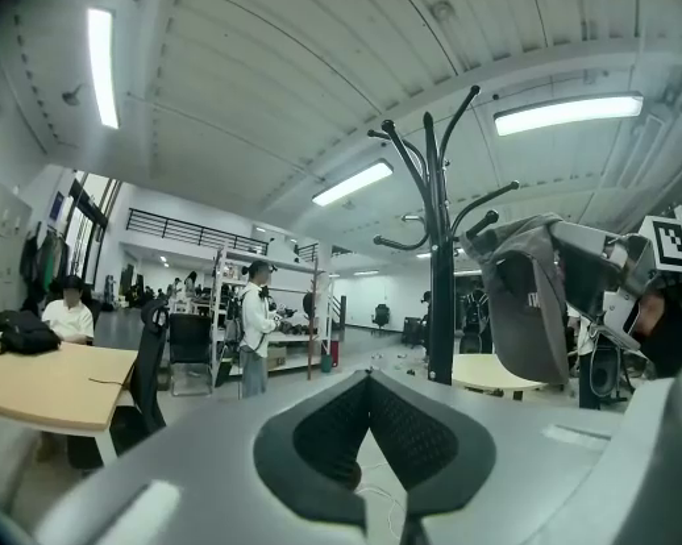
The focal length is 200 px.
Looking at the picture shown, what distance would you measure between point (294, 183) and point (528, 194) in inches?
129.27

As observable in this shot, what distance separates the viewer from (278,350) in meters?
2.91

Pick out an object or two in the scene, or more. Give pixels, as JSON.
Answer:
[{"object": "cap", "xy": [527, 296]}]

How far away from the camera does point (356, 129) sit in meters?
1.71

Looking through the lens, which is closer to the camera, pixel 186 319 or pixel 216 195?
pixel 186 319

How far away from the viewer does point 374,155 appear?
2042 millimetres

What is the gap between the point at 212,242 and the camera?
6.34 m

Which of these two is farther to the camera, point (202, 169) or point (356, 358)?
point (356, 358)

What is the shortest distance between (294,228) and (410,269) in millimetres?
3036

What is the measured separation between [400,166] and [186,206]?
6608 millimetres

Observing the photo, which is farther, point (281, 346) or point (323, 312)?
point (323, 312)

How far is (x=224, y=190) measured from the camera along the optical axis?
9.566 feet

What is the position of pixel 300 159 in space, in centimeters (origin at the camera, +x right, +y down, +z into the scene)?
(-51.0, -136.1, 223.8)

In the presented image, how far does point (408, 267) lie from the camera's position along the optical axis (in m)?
4.99

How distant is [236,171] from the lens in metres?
2.46

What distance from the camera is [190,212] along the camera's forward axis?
5.60 m

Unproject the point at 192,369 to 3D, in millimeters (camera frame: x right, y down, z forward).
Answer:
(-2341, 1472, 2591)

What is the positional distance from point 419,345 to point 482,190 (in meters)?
4.03
